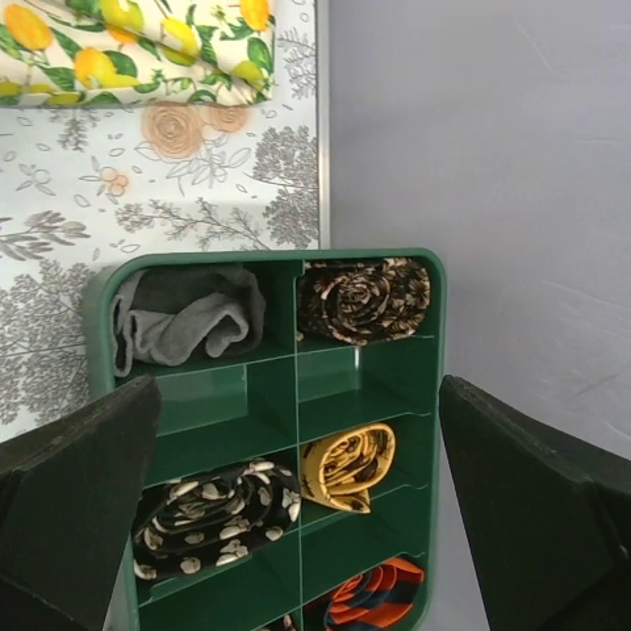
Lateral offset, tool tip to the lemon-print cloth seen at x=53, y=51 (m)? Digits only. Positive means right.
-0.126
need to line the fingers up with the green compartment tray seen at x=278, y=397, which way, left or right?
left
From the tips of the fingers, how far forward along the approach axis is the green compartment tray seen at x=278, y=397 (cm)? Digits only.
10.0
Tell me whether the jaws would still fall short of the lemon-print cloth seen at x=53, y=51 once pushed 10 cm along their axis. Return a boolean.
True
